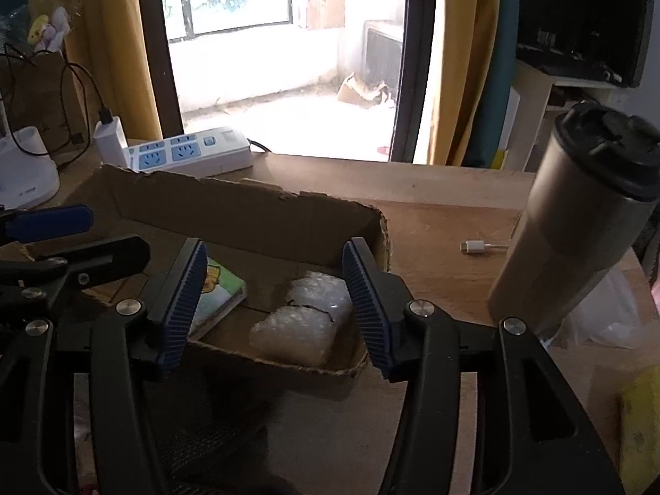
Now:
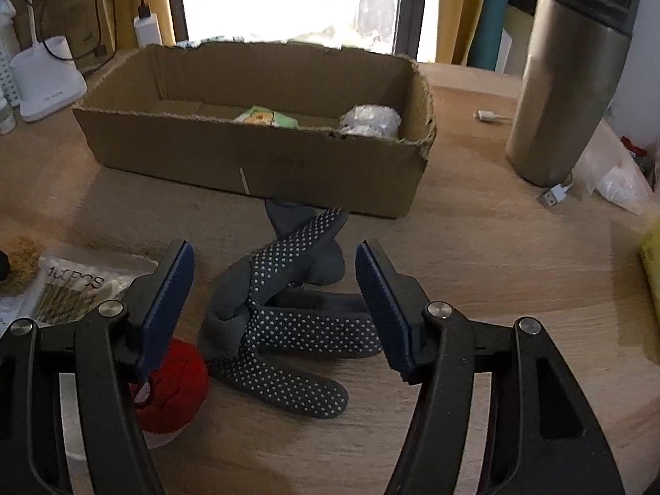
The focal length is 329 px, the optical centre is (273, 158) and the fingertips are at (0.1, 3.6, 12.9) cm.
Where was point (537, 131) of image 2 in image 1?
[523, 296]
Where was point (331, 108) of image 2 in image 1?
[290, 252]
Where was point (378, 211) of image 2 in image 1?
[318, 395]
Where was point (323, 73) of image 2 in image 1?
[280, 220]
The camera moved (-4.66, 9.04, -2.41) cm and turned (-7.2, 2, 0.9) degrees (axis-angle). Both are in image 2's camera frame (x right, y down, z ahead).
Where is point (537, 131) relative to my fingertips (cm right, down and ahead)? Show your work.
Match in image 1: (523, 296)
Lens distortion: too large to triangulate
Depth ≈ 19.8 cm
Right of the camera ≈ 21.0 cm
Down from the camera ≈ -2.2 cm
From the fingertips = (right, down, depth) − fingertips = (21.0, -2.2, 19.8) − (0.1, 3.6, 12.9) = (20.9, -5.8, 6.9) cm
Between the fingers? no
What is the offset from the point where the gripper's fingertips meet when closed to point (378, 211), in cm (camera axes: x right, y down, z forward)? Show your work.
Match in image 1: (318, 395)
Lens distortion: too large to triangulate
Depth ≈ 20.6 cm
Right of the camera ≈ 6.8 cm
Down from the camera ≈ 3.5 cm
From the fingertips = (right, down, depth) − fingertips = (6.8, 3.5, 20.6) − (0.1, 3.6, 12.9) = (6.7, -0.1, 7.7) cm
Between the fingers? no
